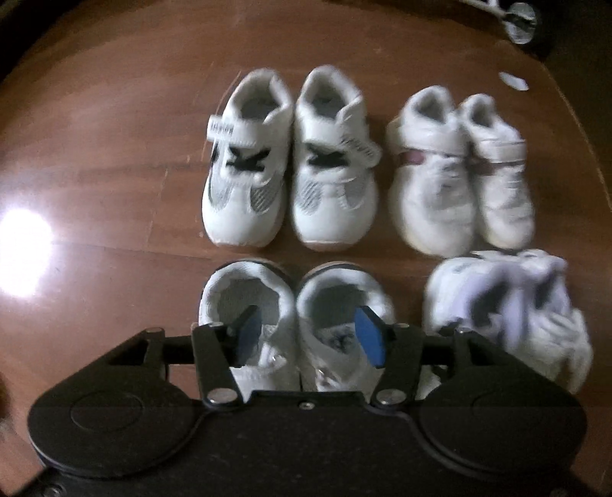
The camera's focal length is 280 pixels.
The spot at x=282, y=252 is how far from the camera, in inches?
About 10in
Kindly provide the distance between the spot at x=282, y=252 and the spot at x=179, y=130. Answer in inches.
About 9in
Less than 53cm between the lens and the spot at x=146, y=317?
Yep
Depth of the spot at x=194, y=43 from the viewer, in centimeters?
About 41cm
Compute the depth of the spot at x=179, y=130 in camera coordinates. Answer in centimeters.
About 32cm
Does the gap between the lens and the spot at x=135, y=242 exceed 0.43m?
Nope
